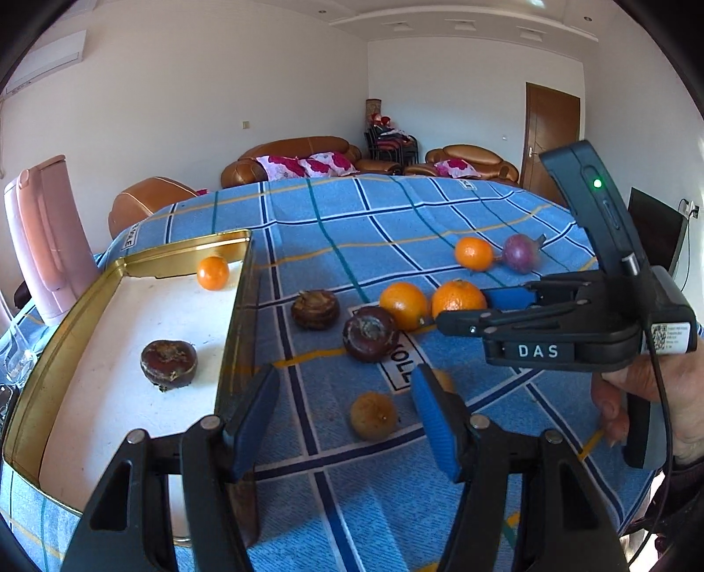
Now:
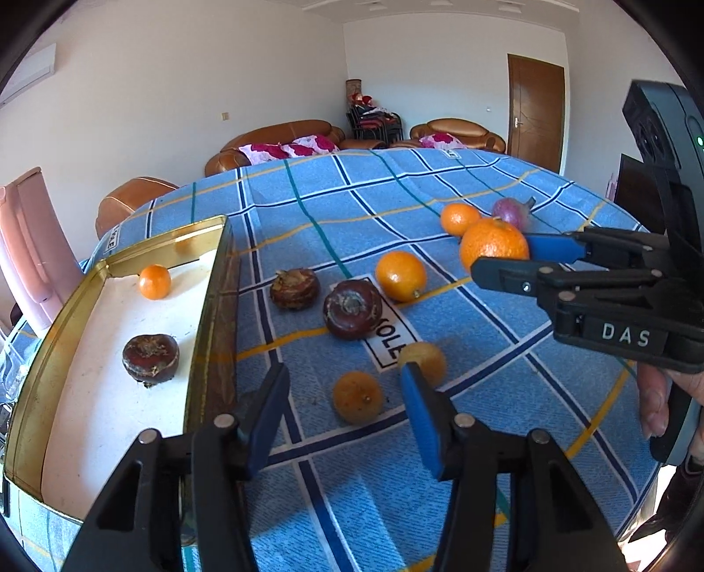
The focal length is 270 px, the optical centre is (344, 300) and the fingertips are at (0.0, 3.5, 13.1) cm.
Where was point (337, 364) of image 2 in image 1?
[353, 384]
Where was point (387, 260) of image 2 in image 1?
[395, 288]
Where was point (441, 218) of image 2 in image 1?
[455, 250]
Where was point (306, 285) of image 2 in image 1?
[327, 307]
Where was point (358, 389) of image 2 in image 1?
[375, 408]
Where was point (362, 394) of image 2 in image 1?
[379, 412]
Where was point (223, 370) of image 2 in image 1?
[244, 383]
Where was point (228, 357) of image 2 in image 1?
[248, 370]
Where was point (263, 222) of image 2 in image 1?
[284, 240]
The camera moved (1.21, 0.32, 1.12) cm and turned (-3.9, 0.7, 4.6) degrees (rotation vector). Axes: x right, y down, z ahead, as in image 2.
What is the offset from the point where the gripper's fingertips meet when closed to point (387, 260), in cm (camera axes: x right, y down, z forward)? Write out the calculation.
Same point in image 1: (395, 288)
Lens distortion: small
Corrected for the turn = (395, 288) rotated by (3.9, -0.7, -4.6) degrees = (390, 266)
Disparity in y = 266 - 260 = 6 px, too small to triangulate
Depth ≈ 19.3 cm
Right of the camera = (x - centre x) * depth / focal length = (387 - 344) * 19.3 / 270 = 3.1 cm
Down from the camera = (y - centre y) * depth / focal length = (260 - 300) * 19.3 / 270 = -2.9 cm
Offset = (right, down, depth) - fingertips = (3.1, -2.9, 19.3) - (0.0, 3.5, 13.1) = (3.1, -6.4, 6.2) cm
Would the fingertips close on that exact spot? no
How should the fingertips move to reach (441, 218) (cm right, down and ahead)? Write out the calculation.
Same point in image 1: (455, 250)
Lens distortion: small
Corrected for the turn = (455, 250) rotated by (3.9, -0.7, -4.6) degrees = (448, 222)
Disparity in x = 448 - 441 = 7 px, too small to triangulate
Depth ≈ 27.0 cm
Right of the camera ≈ 10.6 cm
Down from the camera ≈ -9.0 cm
Offset = (right, down, depth) - fingertips = (10.6, -9.0, 27.0) - (0.0, 3.5, 13.1) = (10.6, -12.5, 13.9) cm
Would the fingertips close on that exact spot? no
